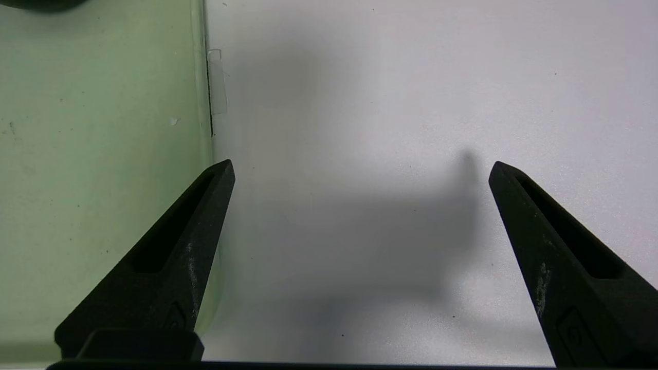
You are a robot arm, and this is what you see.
Input: Check: the surface at (261, 149) nearer than 300 mm to camera? Yes or no?
Output: Yes
Input: Which is farther out, the surface at (347, 161) or the surface at (185, 307)? Answer in a sentence.
Output: When the surface at (347, 161) and the surface at (185, 307) are compared by camera distance, the farther is the surface at (347, 161).
Input: Measure how far the surface at (262, 250) and the surface at (261, 149) are from each other. Use millimetres. Answer in a sentence.
Output: In the real scene, the surface at (262, 250) and the surface at (261, 149) are separated by 47 mm, point to point.
Input: What's the camera depth reading for the surface at (536, 83)? Use millimetres. Answer in a sentence.
Output: In this image, the depth of the surface at (536, 83) is roughly 144 mm.
Input: How far does the camera sit from the surface at (262, 250)? Use millimetres. Answer in a sentence.
Output: The z-distance from the camera to the surface at (262, 250) is 153 mm.
Input: Estimate the distance from the camera to the surface at (47, 157). Use millimetres. Answer in a sentence.
Output: The surface at (47, 157) has a depth from the camera of 163 mm.
